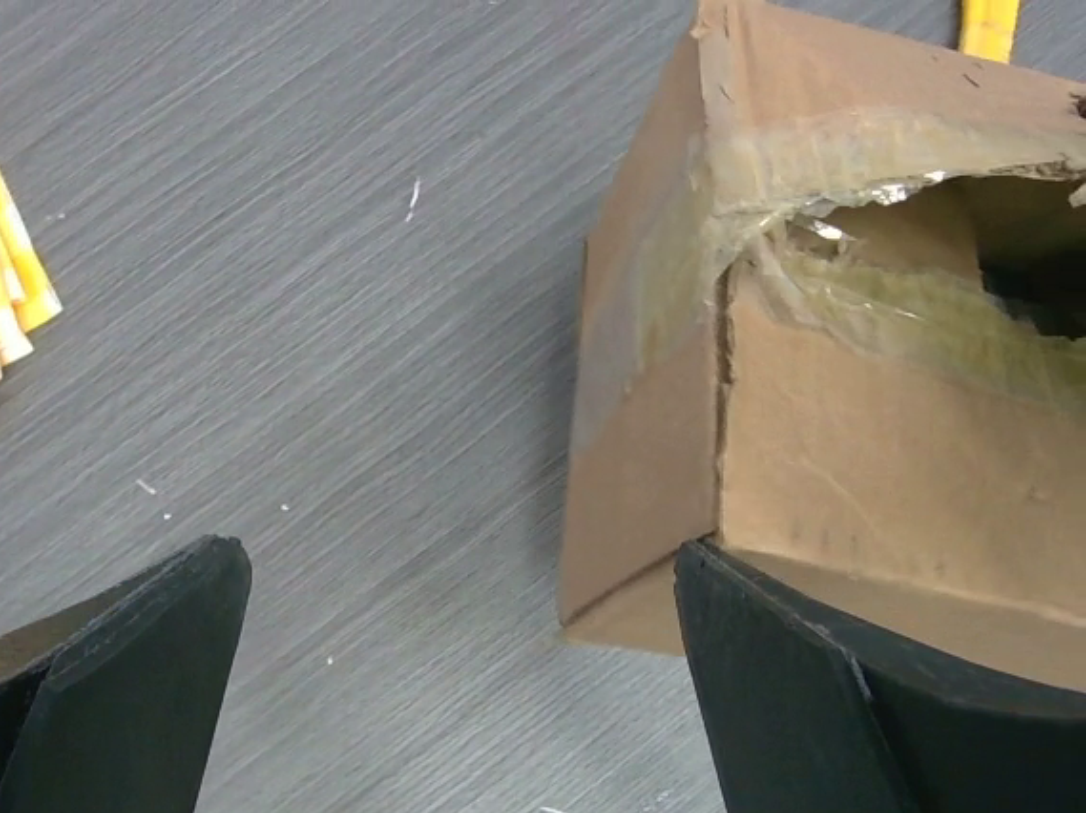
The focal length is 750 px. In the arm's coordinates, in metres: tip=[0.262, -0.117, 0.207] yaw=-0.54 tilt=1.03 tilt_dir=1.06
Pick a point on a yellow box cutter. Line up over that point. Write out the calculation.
Yellow box cutter: pixel (985, 37)
Going straight down, the gripper lands at: (488, 569)
Offset right in the picture ≈ 0.241 m
Offset up in the picture ≈ 0.250 m
Picture right, in the arm's axes = (cos(yaw), sin(yaw)) = (cos(-0.54), sin(-0.54)) = (0.858, -0.514)
Picture up, in the arm's axes = (-sin(yaw), cos(yaw)) = (0.514, 0.858)
Move = offset right × picture right + offset up × picture up = 0.241 × (0.858, -0.514) + 0.250 × (0.514, 0.858) = (0.335, 0.091) m
Target = tip + move = (0.262, -0.117) + (0.335, 0.091) = (0.597, -0.026) m
Distance to move = √(0.335² + 0.091²) = 0.347 m
Lined up to begin with (within 0.02 m)? 0.347 ≥ 0.02, so no
